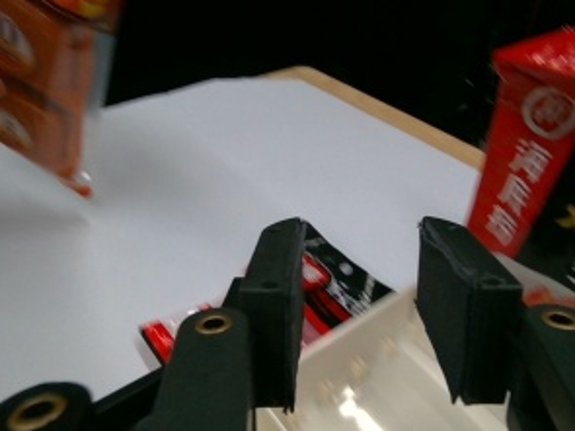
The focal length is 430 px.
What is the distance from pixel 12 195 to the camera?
41.5 cm

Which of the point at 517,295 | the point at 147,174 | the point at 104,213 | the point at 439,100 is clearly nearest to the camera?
the point at 517,295

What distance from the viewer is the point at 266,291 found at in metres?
0.072

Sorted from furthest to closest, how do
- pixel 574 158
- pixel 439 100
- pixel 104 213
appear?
pixel 439 100, pixel 104 213, pixel 574 158

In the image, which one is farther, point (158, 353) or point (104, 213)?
point (104, 213)

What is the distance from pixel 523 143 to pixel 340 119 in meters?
0.352

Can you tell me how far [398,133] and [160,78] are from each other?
1.069 metres

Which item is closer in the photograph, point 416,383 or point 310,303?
point 416,383

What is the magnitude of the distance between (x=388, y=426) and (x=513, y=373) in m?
0.196

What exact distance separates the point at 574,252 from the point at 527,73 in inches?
3.44

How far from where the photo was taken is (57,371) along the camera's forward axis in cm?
27.5

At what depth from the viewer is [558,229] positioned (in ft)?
0.637

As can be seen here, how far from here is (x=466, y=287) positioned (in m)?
0.072

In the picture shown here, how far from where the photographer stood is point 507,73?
0.198 metres

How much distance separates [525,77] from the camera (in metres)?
0.191

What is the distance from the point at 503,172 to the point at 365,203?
0.630 ft

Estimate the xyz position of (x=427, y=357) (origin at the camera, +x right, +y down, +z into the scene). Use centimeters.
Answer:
(9.3, 9.4, 27.1)

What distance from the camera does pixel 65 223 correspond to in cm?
38.6

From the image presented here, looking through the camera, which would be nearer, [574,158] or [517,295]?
[517,295]

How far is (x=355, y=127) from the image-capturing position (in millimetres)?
530

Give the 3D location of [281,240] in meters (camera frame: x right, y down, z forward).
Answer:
(-0.001, 0.005, 0.090)

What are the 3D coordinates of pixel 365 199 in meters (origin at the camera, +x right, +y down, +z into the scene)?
(0.078, -0.015, 0.414)

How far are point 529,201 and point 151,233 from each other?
294 millimetres
